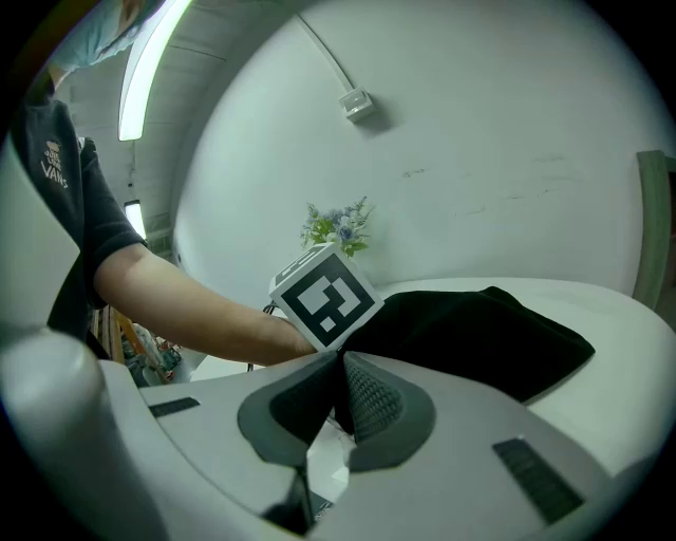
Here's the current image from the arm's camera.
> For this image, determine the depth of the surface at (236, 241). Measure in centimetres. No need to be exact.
94 cm
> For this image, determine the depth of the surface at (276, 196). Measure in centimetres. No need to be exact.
66 cm
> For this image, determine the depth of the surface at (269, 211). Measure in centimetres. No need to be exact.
71 cm
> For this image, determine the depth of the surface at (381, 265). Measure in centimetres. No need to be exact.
55 cm
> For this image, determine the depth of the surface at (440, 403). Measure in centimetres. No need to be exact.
5 cm
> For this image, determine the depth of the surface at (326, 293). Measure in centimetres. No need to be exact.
12 cm
